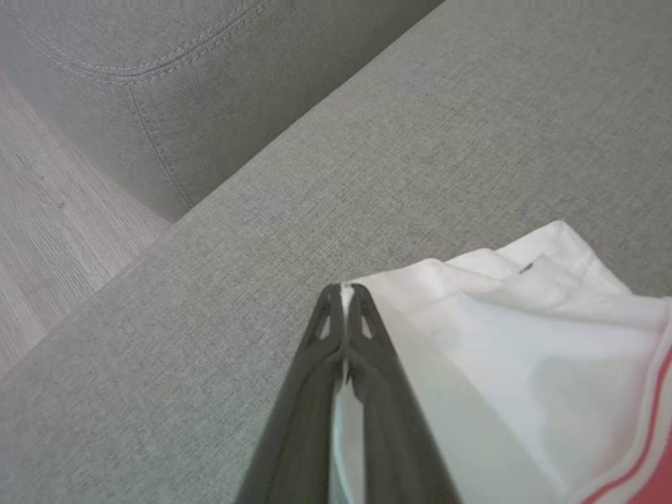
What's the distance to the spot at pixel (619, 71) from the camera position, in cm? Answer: 16.7cm from the camera.
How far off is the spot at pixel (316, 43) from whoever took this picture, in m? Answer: The spot at pixel (316, 43) sits about 0.290m away.
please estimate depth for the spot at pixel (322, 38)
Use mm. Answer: It's about 292mm away.
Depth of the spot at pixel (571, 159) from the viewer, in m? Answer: I'd estimate 0.153m.
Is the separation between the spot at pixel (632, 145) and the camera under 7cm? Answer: No
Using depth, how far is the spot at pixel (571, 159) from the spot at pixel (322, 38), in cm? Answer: Estimated: 22.9cm.
